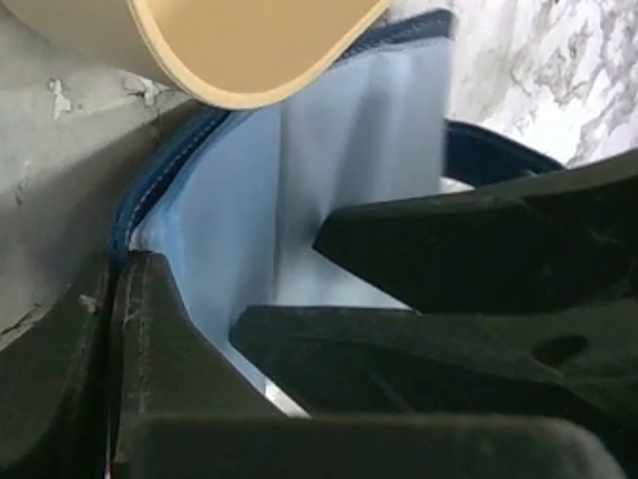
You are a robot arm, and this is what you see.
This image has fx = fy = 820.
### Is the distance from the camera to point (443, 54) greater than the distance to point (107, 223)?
Yes

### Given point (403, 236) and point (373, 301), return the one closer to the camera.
point (403, 236)

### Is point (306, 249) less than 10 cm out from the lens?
No

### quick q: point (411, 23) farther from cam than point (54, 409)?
Yes

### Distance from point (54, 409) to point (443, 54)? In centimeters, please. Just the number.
20

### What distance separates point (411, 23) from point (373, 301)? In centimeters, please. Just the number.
8

